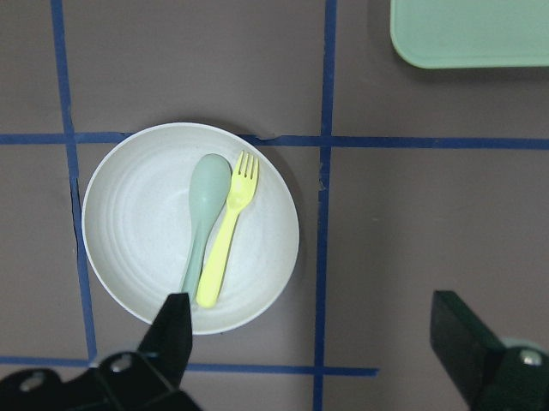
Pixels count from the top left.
If I push the round off-white plate at <135, 218> from its left side, will it move toward the centre or away from the centre of the photo? -> toward the centre
To separate the slim pale-yellow fork at <246, 169> from the gripper, is it good advice to move the slim pale-yellow fork at <246, 169> toward the camera image's left? -> yes
